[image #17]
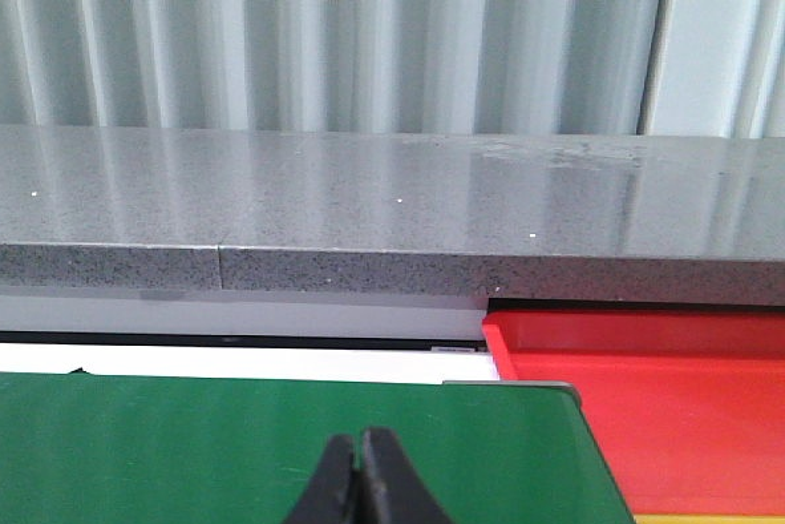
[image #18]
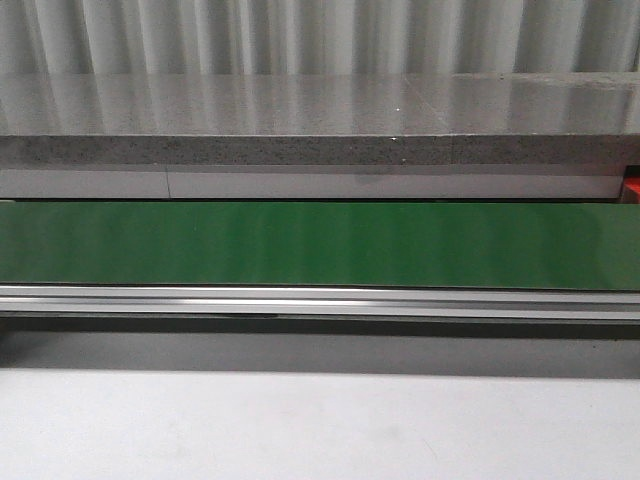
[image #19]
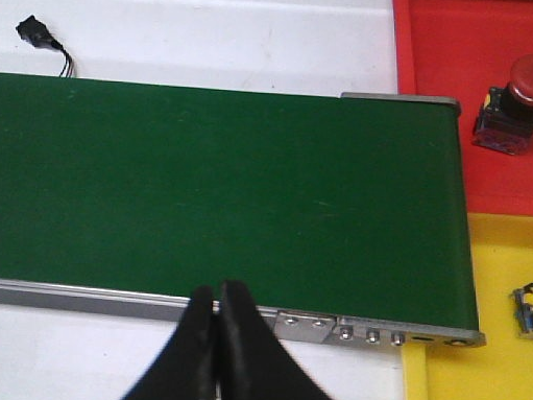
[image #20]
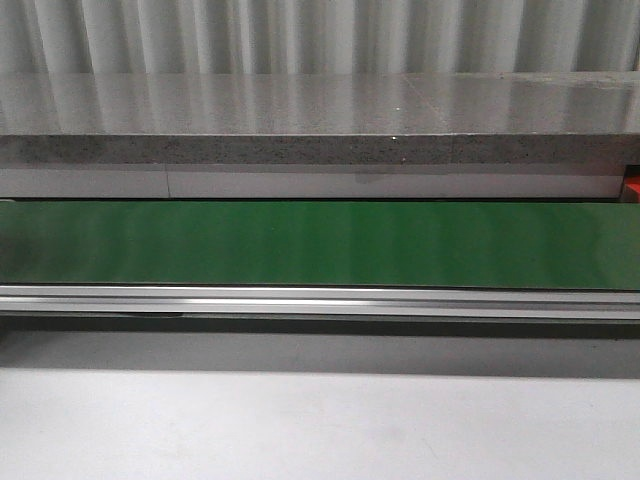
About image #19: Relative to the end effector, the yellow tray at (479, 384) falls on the right.
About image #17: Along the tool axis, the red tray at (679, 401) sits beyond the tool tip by 0.337 meters.
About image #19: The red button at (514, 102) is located 0.327 meters from the end effector's fingertips.
